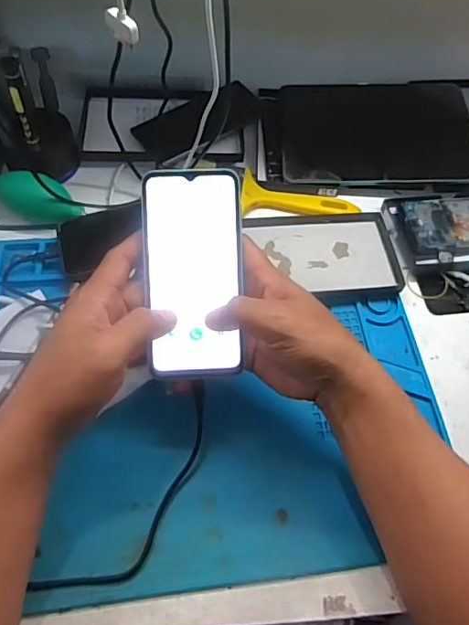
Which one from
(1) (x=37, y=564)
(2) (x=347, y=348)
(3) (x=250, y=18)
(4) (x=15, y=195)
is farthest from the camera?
(3) (x=250, y=18)

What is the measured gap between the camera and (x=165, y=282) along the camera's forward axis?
407 millimetres

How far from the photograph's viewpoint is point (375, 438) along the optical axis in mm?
375

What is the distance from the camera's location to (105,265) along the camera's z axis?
38.5 cm

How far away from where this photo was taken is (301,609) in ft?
1.34

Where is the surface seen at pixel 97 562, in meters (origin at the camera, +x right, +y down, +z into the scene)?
(-0.099, 0.176, 0.414)

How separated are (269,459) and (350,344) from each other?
13.9cm

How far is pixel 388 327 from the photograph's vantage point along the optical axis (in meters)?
0.52

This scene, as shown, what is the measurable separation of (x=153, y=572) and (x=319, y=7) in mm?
652

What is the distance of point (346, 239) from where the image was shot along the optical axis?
55.0 cm

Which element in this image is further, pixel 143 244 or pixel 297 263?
pixel 297 263

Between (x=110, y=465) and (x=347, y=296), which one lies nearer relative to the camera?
(x=110, y=465)

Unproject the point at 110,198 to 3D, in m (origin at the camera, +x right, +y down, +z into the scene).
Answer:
(-0.140, -0.135, 0.572)

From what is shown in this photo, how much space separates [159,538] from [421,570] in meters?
0.19

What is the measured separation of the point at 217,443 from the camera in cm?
45.8

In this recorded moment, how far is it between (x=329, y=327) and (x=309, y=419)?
0.13 metres

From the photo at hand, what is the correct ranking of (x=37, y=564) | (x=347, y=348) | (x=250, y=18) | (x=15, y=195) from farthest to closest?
(x=250, y=18), (x=15, y=195), (x=37, y=564), (x=347, y=348)

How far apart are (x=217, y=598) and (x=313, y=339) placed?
0.20 meters

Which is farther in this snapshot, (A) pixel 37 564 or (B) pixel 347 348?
(A) pixel 37 564

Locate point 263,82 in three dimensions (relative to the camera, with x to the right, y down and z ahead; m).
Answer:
(0.042, -0.322, 0.659)

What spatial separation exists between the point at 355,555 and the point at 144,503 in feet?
0.55

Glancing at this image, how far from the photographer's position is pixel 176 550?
1.375ft

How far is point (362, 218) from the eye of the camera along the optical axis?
560 mm
